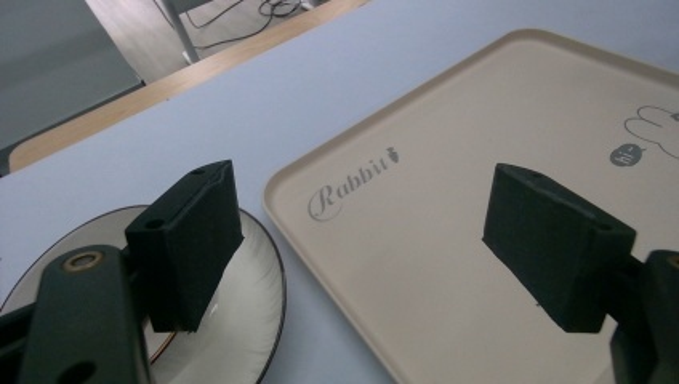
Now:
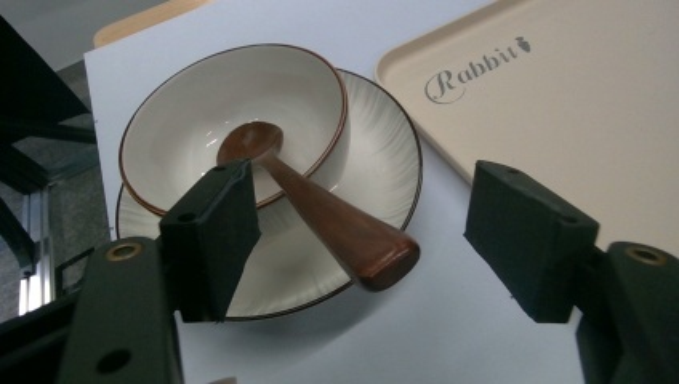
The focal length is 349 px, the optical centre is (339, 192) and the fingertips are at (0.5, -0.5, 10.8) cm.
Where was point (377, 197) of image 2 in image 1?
[255, 330]
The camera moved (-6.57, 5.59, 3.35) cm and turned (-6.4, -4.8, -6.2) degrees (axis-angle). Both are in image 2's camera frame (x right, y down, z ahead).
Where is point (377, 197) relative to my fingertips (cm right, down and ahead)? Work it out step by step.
Match in image 1: (255, 330)
Lens distortion: small
With the camera's turn undone = (255, 330) rotated by (6.4, 4.8, 6.2) degrees = (276, 277)
Shift in x = 276 - 377 = -101 px
Pixels from centre = 276 - 339 = -63 px
Depth = (focal length * move right - pixels from centre * move ahead) / shift = (349 * (-6.57) - (-63) * 3.35) / (-101) = (-2292.93 - (-211.05)) / (-101) = -2081.88 / (-101) = 20.6 cm
Right of the camera = (x - centre x) * depth / focal length = (377 - 339) * 20.6 / 349 = 2.2 cm
Down from the camera = (y - centre y) * depth / focal length = (197 - 192) * 20.6 / 349 = 0.3 cm
Offset = (right, down, depth) - fingertips = (2.2, 0.3, 20.6) - (0.5, -0.5, 10.8) = (1.7, 0.8, 9.8) cm
Between the fingers? no
